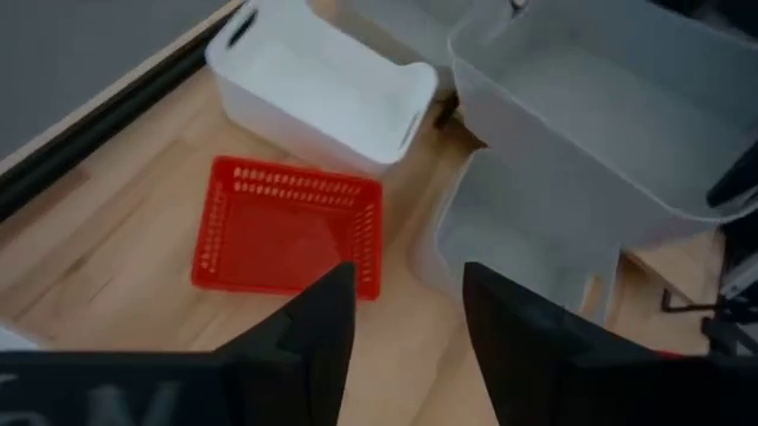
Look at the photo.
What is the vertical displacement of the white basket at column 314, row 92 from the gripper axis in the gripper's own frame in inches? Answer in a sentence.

Offset is 1.5in up.

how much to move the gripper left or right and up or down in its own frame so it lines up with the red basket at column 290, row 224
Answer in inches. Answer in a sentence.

It's 4.0in left and 3.3in down.

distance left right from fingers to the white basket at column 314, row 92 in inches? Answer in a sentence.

It's 3.4in left.

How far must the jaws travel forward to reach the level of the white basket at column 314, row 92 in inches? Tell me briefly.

14.0in or so.

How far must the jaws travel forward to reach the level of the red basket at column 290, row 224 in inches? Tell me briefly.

Something like 10.3in.

